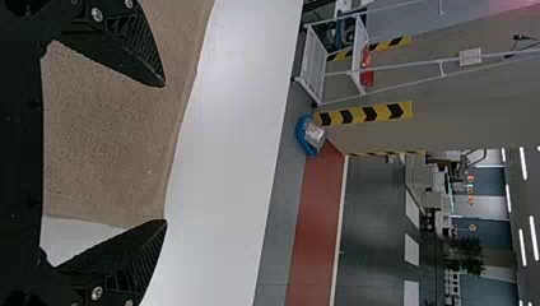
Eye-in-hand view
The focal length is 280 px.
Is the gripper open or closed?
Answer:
The gripper is open.
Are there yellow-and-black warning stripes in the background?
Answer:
Yes, there are yellow-and-black warning stripes.
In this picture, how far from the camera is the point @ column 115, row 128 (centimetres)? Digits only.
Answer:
26.8
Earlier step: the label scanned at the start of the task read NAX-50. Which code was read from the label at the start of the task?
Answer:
NAX-50
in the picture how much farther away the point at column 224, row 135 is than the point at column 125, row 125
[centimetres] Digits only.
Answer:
13.9
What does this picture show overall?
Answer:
A sideways view from a gripper camera shows two black fingers by a brown textured surface and a white surface, with a large indoor space beyond.
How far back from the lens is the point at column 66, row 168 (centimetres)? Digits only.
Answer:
23.5
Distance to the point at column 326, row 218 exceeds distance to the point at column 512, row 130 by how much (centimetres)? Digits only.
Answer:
63.9
